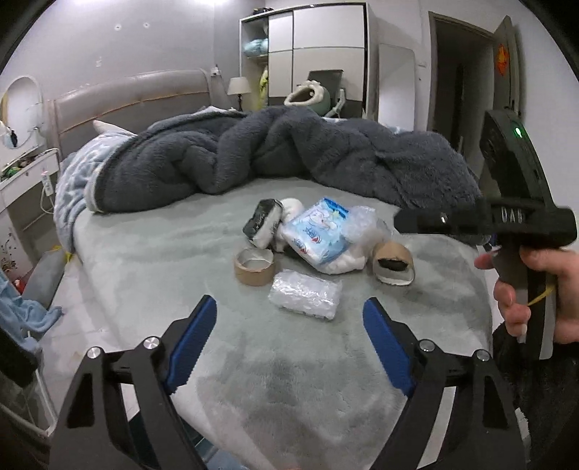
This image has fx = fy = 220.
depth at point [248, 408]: 13 centimetres
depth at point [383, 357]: 8 centimetres
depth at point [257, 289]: 23 centimetres
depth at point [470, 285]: 21 centimetres
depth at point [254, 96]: 232 centimetres
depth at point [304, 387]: 14 centimetres
